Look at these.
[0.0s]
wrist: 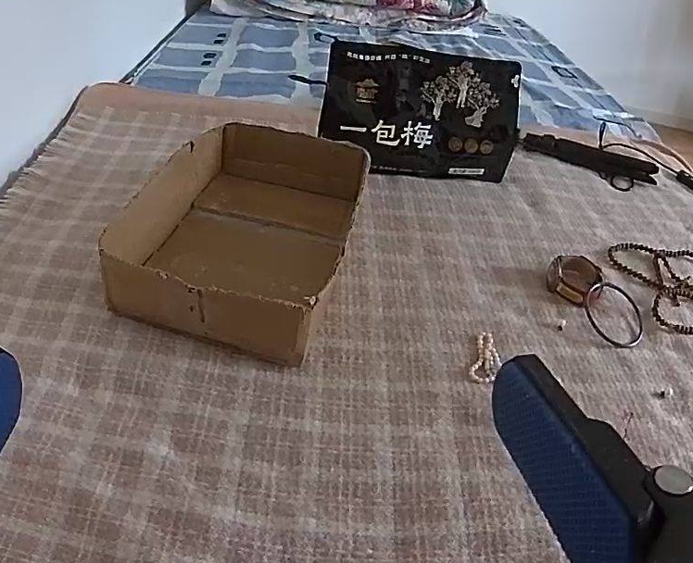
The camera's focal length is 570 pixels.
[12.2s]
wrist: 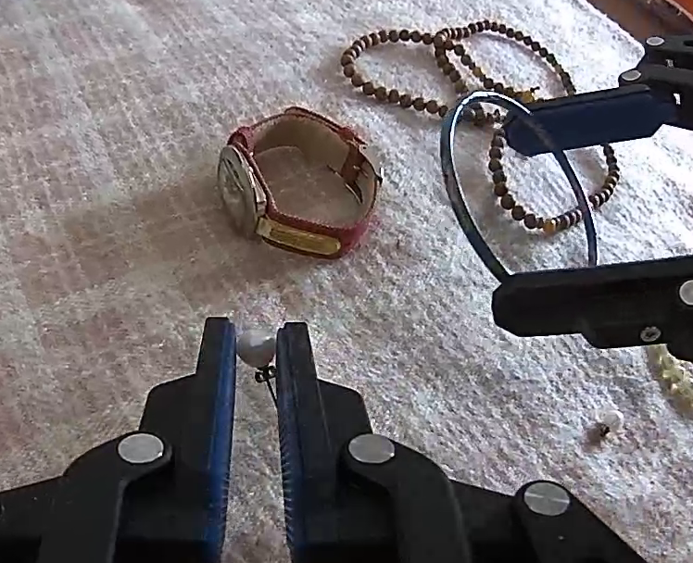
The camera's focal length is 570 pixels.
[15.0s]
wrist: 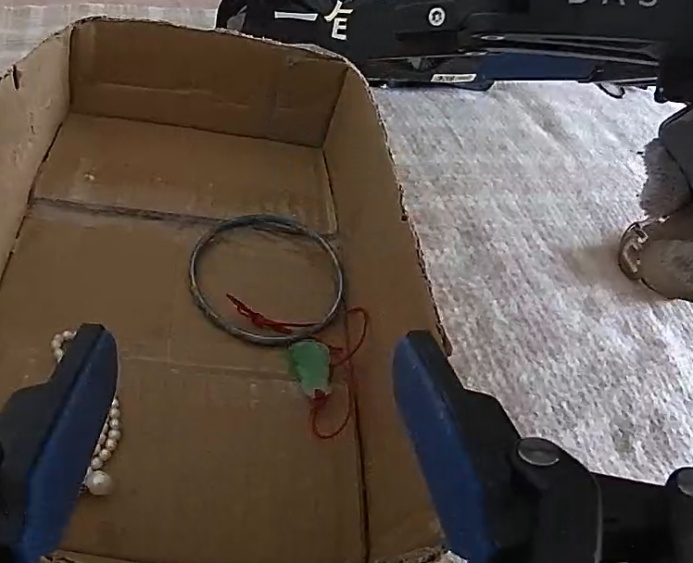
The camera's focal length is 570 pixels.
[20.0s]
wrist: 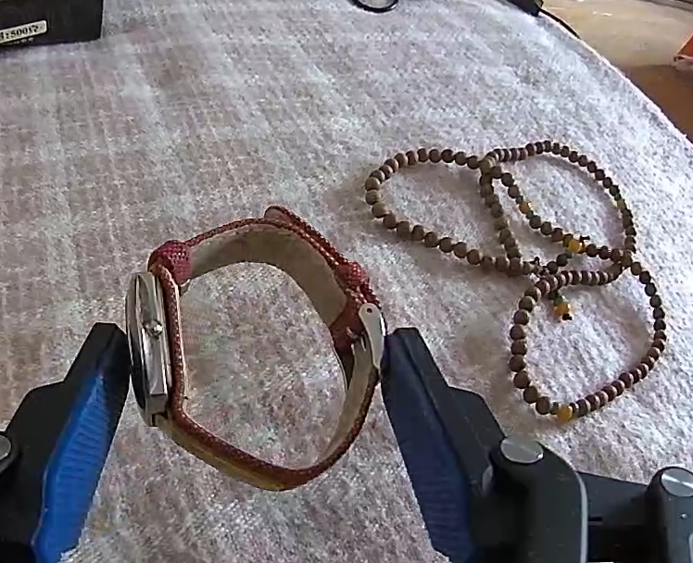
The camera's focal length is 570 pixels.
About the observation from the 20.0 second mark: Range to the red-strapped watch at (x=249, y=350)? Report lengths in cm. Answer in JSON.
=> {"value_cm": 18.5}
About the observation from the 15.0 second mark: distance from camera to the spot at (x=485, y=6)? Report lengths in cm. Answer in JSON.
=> {"value_cm": 11.3}
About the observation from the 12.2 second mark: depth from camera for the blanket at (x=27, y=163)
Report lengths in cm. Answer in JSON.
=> {"value_cm": 18.4}
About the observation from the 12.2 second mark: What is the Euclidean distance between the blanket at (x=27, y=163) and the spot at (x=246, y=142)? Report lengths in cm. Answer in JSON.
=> {"value_cm": 8.3}
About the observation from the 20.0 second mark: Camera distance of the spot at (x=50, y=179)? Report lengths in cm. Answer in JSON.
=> {"value_cm": 20.2}
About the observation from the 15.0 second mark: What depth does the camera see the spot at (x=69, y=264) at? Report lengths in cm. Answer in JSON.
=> {"value_cm": 22.9}
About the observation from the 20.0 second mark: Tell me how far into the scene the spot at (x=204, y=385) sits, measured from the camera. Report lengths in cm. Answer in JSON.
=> {"value_cm": 17.3}
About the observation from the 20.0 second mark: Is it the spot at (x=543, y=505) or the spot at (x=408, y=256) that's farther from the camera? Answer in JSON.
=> {"value": "spot at (x=408, y=256)"}
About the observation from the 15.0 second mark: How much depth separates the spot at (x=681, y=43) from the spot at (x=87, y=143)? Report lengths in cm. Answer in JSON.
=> {"value_cm": 17.7}
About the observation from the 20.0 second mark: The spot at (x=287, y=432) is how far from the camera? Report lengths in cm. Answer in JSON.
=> {"value_cm": 17.2}
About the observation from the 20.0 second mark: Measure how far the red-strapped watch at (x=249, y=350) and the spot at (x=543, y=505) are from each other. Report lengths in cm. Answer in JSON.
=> {"value_cm": 12.8}
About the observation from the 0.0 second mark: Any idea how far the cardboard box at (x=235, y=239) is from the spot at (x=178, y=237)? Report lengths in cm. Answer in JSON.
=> {"value_cm": 5.3}
